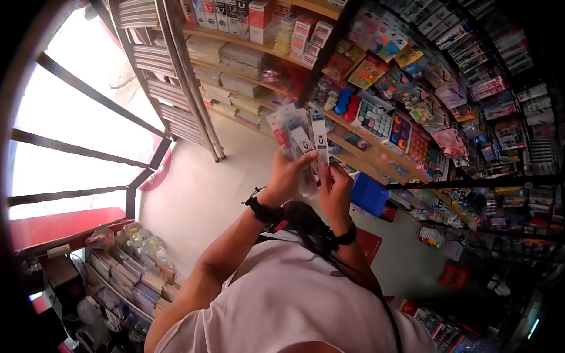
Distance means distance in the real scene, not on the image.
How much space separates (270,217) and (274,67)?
0.647m

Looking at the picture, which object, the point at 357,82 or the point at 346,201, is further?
the point at 357,82

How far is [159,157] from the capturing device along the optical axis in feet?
4.341

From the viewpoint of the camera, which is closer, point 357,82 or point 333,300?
point 333,300

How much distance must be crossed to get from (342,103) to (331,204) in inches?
23.68

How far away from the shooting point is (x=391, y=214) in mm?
1638

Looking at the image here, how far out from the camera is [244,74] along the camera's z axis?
2.626ft

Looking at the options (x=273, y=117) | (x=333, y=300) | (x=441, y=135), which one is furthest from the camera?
(x=441, y=135)

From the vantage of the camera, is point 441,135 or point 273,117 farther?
point 441,135

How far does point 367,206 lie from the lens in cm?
140.1

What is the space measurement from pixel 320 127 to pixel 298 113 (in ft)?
0.183

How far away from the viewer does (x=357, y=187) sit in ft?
4.425

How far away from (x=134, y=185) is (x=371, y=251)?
2316 mm

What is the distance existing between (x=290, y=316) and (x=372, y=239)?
1.874 metres

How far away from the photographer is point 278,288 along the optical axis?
244 mm

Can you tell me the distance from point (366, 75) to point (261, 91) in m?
0.592

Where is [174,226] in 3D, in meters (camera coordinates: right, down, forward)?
(-0.923, 0.414, 1.363)

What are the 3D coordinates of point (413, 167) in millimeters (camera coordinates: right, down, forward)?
(764, -65, 901)

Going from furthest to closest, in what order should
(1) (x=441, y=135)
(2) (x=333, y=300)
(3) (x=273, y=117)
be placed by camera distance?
(1) (x=441, y=135), (3) (x=273, y=117), (2) (x=333, y=300)

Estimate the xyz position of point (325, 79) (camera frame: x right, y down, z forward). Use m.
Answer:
(0.198, -0.464, 0.791)

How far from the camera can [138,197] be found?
131.4 centimetres

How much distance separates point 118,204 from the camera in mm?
1132

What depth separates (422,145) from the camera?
0.811 meters
